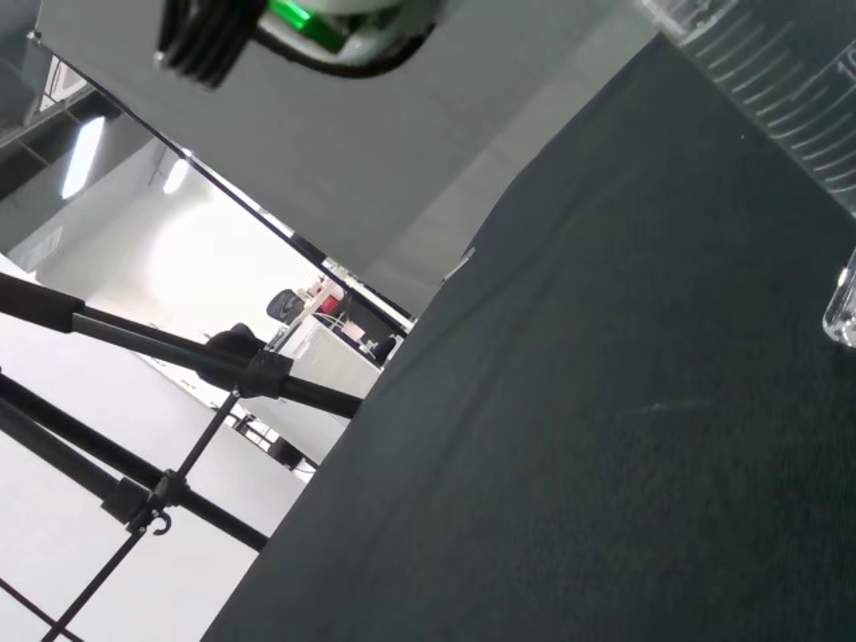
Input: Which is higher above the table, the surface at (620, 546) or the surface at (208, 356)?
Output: The surface at (208, 356)
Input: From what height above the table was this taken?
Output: 3.4 inches
